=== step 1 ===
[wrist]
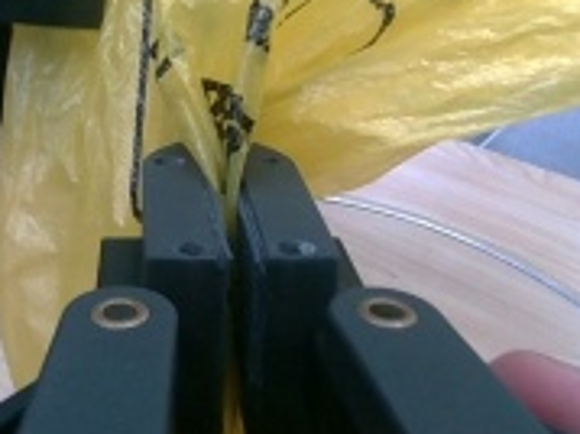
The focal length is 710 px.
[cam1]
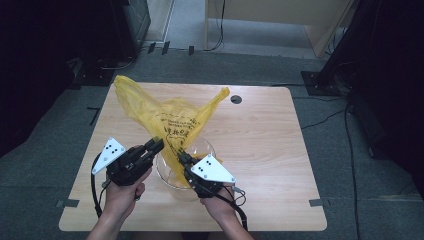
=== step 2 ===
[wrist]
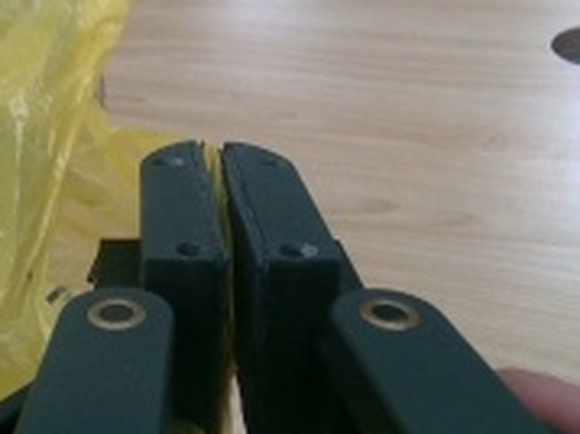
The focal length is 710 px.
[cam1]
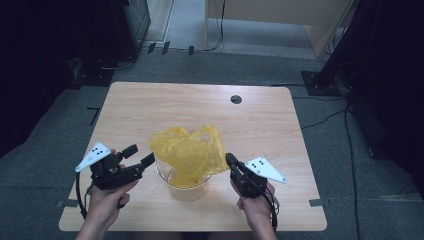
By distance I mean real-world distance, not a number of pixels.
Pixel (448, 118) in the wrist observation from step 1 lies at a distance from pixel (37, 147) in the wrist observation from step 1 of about 2.9 in.
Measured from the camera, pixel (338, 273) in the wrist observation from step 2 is 3.1 in away.
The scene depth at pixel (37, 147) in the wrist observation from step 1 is 5.1 in.
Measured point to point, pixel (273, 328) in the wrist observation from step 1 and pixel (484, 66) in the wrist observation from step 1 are 2.3 in apart.
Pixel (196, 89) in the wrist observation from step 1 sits 4.1 in from the camera.
